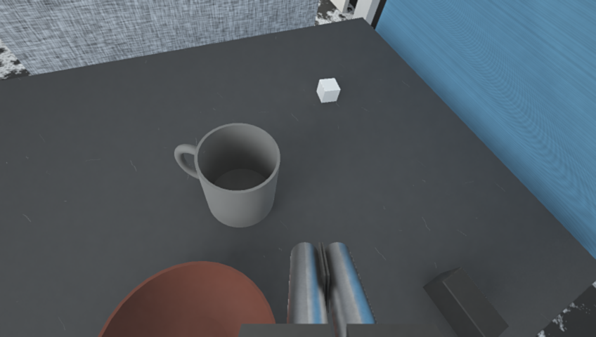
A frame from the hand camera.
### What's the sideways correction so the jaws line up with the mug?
9.8 cm to the left

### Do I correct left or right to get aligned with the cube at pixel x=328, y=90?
right

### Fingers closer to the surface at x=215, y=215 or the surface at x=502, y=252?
the surface at x=215, y=215

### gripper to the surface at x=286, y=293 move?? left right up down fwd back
2.4 cm to the left, 13.8 cm down, 16.9 cm forward

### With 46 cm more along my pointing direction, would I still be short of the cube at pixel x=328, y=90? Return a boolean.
false

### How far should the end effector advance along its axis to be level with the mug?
approximately 26.4 cm

